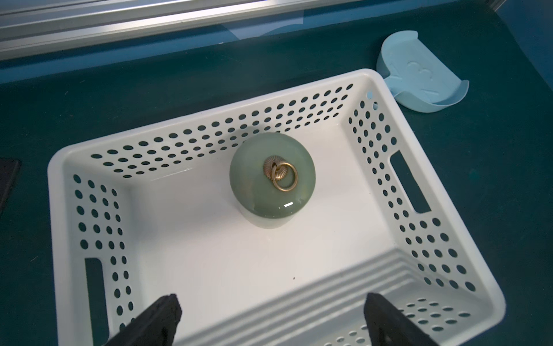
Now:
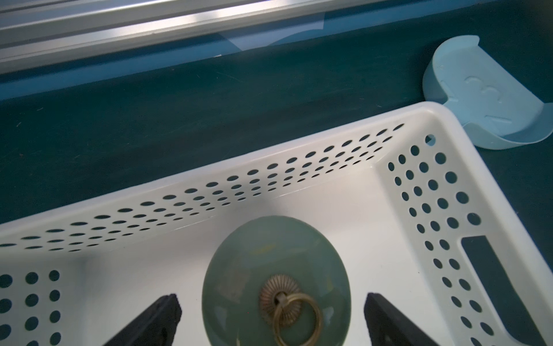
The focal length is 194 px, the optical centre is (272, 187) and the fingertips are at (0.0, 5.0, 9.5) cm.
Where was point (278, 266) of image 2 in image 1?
[272, 152]
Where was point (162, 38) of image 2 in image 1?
[177, 27]
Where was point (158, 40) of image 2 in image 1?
[174, 29]
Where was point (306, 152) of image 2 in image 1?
[289, 100]
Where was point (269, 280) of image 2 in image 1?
[268, 158]
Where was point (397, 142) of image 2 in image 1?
[352, 100]
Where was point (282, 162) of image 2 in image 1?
[273, 107]
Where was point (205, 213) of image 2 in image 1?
[220, 152]
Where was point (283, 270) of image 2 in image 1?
[276, 154]
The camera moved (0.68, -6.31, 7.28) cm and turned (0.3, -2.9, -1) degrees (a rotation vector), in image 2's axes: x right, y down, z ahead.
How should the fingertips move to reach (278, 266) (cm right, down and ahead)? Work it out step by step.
Same point in image 1: (272, 152)
Lens distortion: small, but non-square pixels can throw off triangulation
Estimated depth ≈ 9.6 cm
Right of the camera ≈ 0.3 cm
Down from the camera ≈ 3.6 cm
From the fingertips = (right, down, depth) - fingertips = (0.3, 3.6, 9.6) - (0.0, 5.0, 9.5) = (0.3, -1.4, 0.1) cm
Between the fingers? maybe
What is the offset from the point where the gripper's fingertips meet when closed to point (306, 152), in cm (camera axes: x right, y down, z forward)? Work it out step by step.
Same point in image 1: (289, 100)
Lens distortion: small, but non-square pixels can throw off triangulation
Estimated depth ≈ 14.1 cm
Right of the camera = (x - centre x) × depth / focal length = (306 - 272) × 14.1 / 194 = 2.5 cm
Down from the camera = (y - centre y) × depth / focal length = (152 - 187) × 14.1 / 194 = -2.5 cm
From the fingertips = (right, down, depth) - fingertips = (2.5, -2.5, 14.1) - (0.0, 5.0, 9.5) = (2.5, -7.5, 4.6) cm
Between the fingers? no
